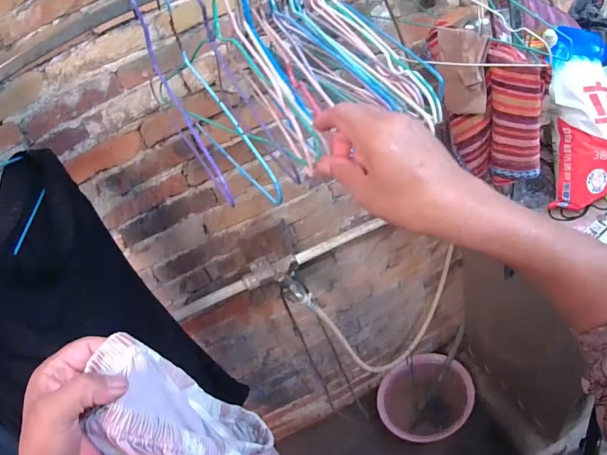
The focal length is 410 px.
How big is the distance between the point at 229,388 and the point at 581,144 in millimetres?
1042

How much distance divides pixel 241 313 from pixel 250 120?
529 mm

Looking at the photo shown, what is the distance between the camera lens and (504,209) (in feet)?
0.87

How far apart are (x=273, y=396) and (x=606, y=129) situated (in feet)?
4.08

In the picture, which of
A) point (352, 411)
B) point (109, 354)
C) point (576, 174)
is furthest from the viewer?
point (352, 411)

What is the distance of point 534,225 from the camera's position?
0.27 meters

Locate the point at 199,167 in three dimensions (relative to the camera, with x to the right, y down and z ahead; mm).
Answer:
(-223, -127, 837)

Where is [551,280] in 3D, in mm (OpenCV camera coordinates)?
(187, 42, 265)

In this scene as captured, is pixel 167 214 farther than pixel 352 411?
No

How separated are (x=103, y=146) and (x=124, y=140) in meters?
0.04

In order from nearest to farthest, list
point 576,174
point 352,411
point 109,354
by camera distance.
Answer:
point 109,354
point 576,174
point 352,411

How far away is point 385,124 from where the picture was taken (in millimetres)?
277

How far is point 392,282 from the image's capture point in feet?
4.08

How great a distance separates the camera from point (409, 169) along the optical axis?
26.6cm

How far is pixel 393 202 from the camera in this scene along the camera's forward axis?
27.6 cm

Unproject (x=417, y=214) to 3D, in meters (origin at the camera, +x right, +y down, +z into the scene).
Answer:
(0.078, -0.008, 0.270)

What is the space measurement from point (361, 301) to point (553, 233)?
0.99 metres

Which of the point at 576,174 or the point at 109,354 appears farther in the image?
the point at 576,174

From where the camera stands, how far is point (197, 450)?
0.928ft

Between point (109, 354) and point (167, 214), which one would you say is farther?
point (167, 214)

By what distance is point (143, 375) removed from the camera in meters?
0.25

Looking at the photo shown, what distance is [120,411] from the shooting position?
224 mm

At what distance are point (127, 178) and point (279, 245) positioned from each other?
1.270 ft
